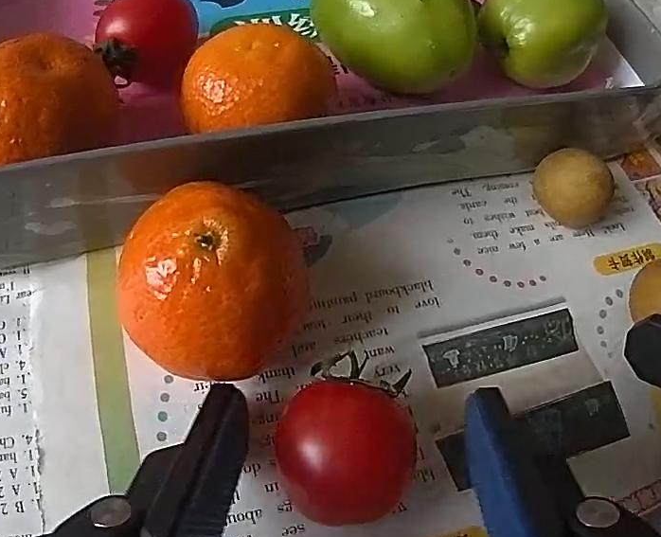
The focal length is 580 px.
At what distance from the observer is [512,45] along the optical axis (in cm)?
16.1

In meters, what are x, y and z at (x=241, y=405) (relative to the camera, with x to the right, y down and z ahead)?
(-0.018, 0.028, 0.115)

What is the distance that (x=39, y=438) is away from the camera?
119 mm

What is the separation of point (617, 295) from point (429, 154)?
0.071 meters

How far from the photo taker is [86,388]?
12.7 centimetres

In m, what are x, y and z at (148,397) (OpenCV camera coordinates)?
(-0.042, 0.030, 0.128)

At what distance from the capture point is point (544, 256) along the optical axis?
16.3 cm

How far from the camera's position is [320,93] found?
0.438ft

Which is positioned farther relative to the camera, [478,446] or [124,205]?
[124,205]

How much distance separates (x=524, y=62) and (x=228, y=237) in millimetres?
111

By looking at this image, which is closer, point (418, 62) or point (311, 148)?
point (311, 148)

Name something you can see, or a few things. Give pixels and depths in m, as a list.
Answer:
- tomato (346, 450): 0.104 m
- loose orange (211, 280): 0.105 m

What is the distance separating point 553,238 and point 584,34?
0.065 metres

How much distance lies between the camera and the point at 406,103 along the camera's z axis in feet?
0.561

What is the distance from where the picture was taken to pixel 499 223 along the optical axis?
168 mm

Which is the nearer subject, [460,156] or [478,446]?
[478,446]

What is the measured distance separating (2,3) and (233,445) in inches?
7.15

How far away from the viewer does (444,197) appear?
0.555 ft
